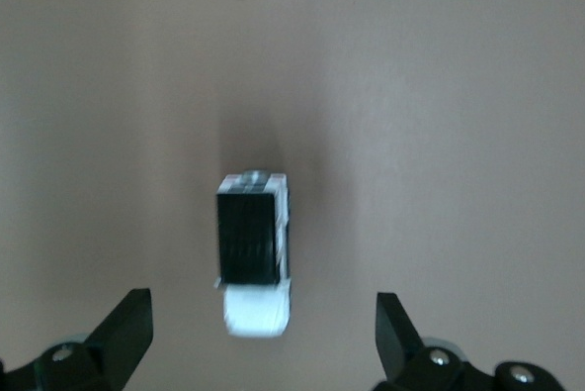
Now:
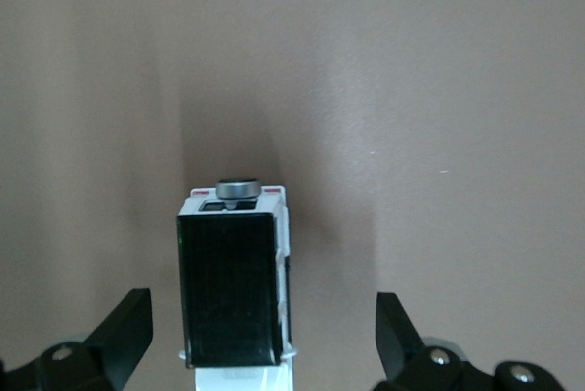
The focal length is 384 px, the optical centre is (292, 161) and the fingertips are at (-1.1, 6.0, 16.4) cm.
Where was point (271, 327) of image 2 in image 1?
[272, 263]
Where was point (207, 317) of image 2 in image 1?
[231, 257]
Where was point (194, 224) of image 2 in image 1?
[225, 200]
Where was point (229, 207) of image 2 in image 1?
[247, 188]
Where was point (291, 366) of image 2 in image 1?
[287, 294]
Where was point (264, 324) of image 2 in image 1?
[267, 261]
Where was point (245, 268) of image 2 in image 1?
[256, 229]
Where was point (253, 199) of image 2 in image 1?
[263, 183]
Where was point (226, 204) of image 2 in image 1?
[246, 186]
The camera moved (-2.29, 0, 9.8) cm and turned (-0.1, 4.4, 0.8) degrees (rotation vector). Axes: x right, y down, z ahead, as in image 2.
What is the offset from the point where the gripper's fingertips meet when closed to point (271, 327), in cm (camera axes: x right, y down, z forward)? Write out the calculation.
In image 1: (272, 263)
Lens distortion: small
With the camera's turn undone = (272, 263) rotated by (0.1, -4.4, -0.8) degrees = (244, 263)
Parallax in y = 263 − 327 = -64 px
Pixels from centre = 263 − 161 = 102 px
Depth = (focal length × move down − pixels from centre × move ahead) ÷ parallax = (384 × 0 − 102 × 9.8) ÷ (-64) = (0 − 999.6) ÷ (-64) = -999.6 ÷ (-64) = 15.6 cm
Right of the camera = (x − centre x) × depth ÷ focal length = (271 − 292) × 15.6 ÷ 384 = -0.9 cm
Down from the camera = (y − centre y) × depth ÷ focal length = (327 − 161) × 15.6 ÷ 384 = 6.7 cm
From the fingertips = (right, down, depth) − fingertips = (-0.9, 6.7, 15.6) − (-1.1, 6.0, 16.4) = (0.2, 0.7, -0.8) cm
Between the fingers? yes
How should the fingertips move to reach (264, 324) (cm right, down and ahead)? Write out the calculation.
In image 1: (267, 261)
Lens distortion: small
With the camera's turn undone = (267, 261) rotated by (0.1, -4.4, -0.8) degrees = (239, 262)
Parallax in y = 262 − 324 = -62 px
Pixels from centre = 262 − 161 = 101 px
Depth = (focal length × move down − pixels from centre × move ahead) ÷ parallax = (384 × 0 − 101 × 9.8) ÷ (-62) = (0 − 989.8) ÷ (-62) = -989.8 ÷ (-62) = 16.0 cm
Right of the camera = (x − centre x) × depth ÷ focal length = (264 − 292) × 16.0 ÷ 384 = -1.2 cm
Down from the camera = (y − centre y) × depth ÷ focal length = (324 − 161) × 16.0 ÷ 384 = 6.8 cm
From the fingertips = (right, down, depth) − fingertips = (-1.2, 6.8, 16.0) − (-1.1, 6.0, 16.4) = (-0.1, 0.8, -0.4) cm
Between the fingers? yes
